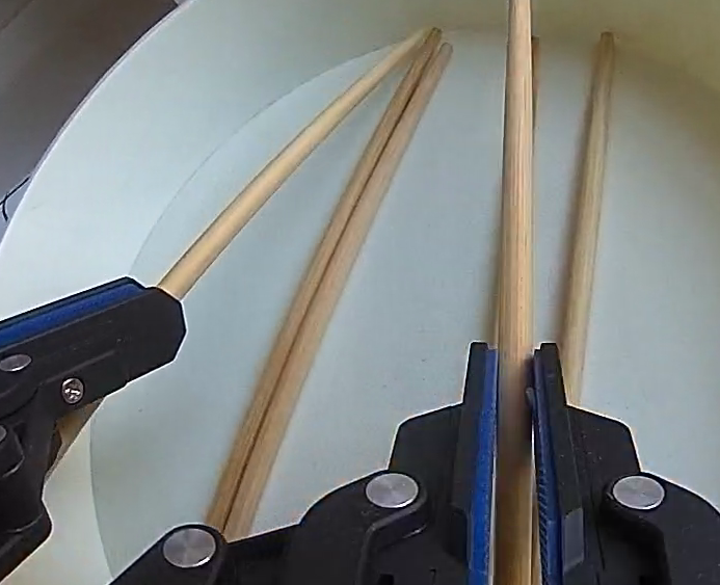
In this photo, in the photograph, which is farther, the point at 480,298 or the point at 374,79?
the point at 374,79

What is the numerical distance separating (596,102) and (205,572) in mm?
172

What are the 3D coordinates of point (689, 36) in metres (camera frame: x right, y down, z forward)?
(0.097, -0.077, 0.163)

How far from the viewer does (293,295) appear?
0.211m

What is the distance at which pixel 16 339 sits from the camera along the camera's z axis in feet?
0.408

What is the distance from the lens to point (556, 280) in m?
0.171

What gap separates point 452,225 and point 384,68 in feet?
0.246

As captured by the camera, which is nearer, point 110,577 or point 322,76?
point 110,577

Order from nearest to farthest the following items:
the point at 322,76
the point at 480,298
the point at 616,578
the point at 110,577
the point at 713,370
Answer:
the point at 616,578 < the point at 713,370 < the point at 480,298 < the point at 110,577 < the point at 322,76

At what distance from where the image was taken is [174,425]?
21.4 centimetres

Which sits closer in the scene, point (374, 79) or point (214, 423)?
point (214, 423)

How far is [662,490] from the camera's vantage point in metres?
0.075

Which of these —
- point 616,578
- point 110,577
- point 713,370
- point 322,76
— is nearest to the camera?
point 616,578

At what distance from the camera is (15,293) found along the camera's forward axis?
0.211 meters

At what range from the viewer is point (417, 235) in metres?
0.198

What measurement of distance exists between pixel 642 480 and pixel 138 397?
191 mm

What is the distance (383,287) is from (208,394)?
0.071 meters

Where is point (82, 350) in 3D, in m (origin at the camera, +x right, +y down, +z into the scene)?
(-0.060, 0.013, 0.128)

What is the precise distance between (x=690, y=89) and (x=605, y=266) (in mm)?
66

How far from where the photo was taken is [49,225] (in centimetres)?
22.0

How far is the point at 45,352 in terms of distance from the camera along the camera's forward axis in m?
0.119

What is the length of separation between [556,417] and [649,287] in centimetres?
8.2

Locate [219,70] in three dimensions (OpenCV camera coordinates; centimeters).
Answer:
(-5.7, -8.3, 23.3)
